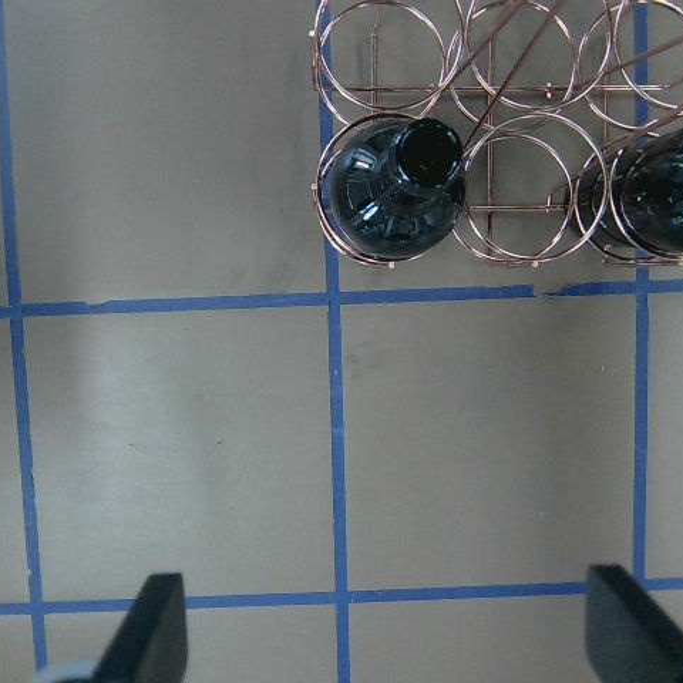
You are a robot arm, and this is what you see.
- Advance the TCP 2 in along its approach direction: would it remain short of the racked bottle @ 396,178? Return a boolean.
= true
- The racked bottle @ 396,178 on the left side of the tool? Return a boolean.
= false
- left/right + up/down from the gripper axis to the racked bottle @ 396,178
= right by 0.5 in, then up by 4.4 in
